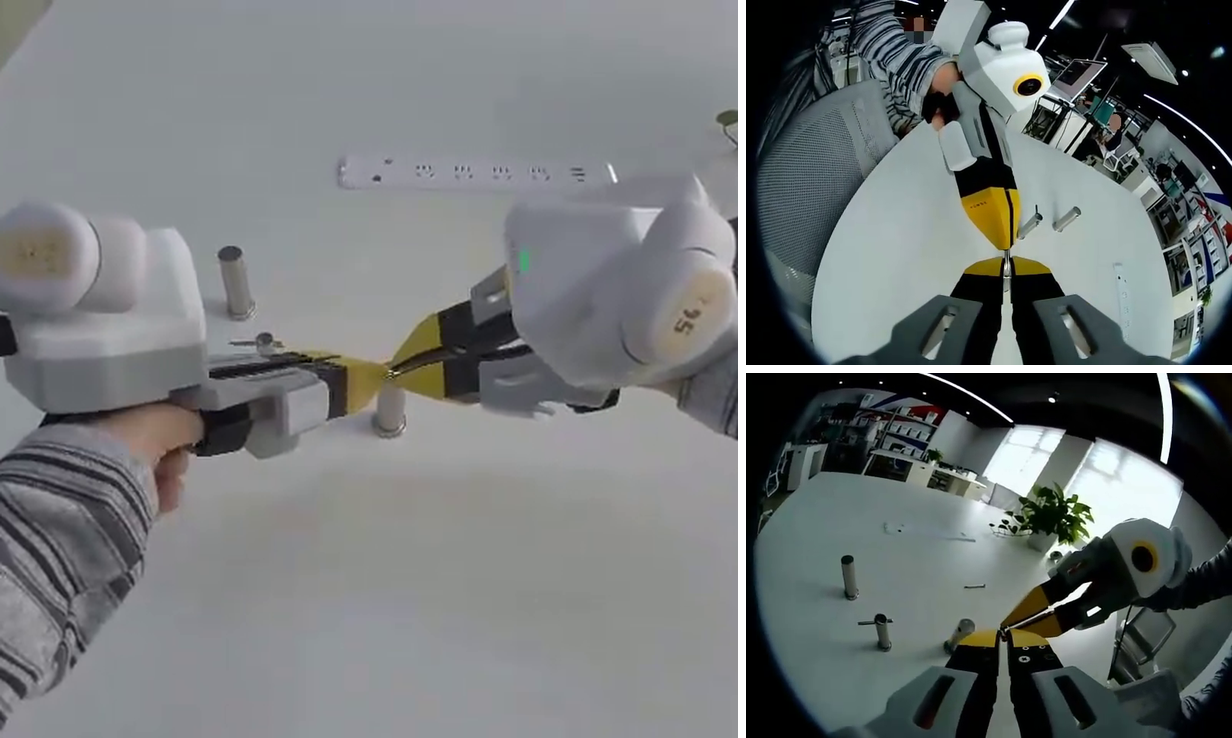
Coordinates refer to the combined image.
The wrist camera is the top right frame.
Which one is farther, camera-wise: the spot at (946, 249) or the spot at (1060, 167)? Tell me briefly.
I think the spot at (1060, 167).
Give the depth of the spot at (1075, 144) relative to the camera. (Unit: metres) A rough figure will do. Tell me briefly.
Somewhere near 2.03 m.
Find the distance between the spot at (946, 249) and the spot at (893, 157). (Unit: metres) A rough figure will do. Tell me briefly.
0.21 m or so.
